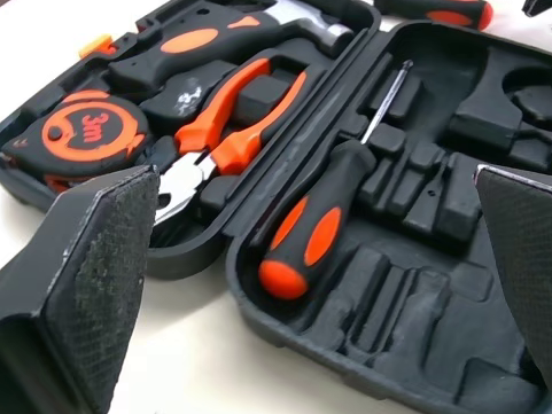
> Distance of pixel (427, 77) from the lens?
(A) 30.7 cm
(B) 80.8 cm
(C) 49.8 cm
A
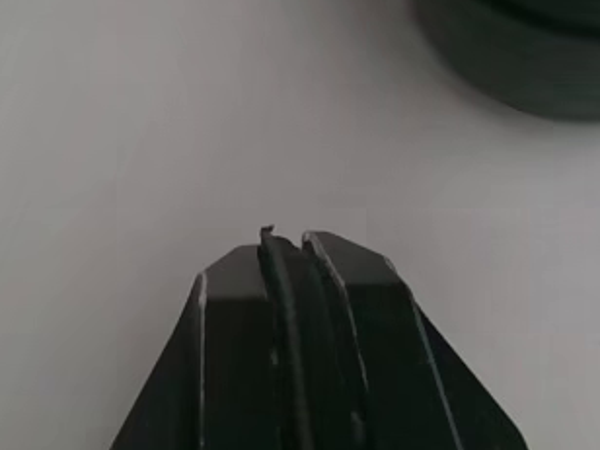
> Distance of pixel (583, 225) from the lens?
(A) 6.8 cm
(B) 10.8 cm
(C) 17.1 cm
B
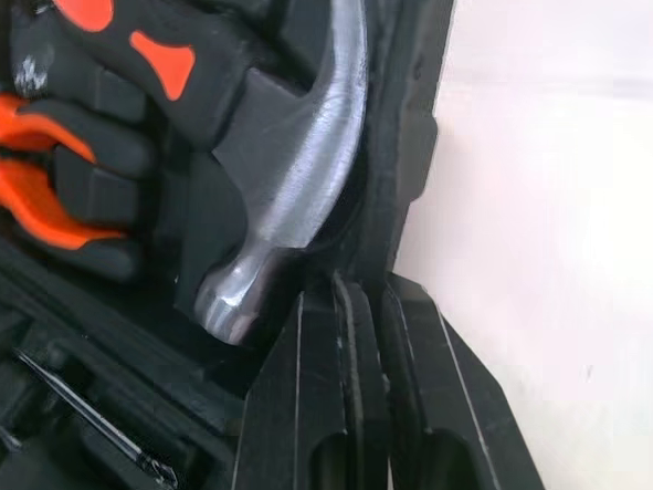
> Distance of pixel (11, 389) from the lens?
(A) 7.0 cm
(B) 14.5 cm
B
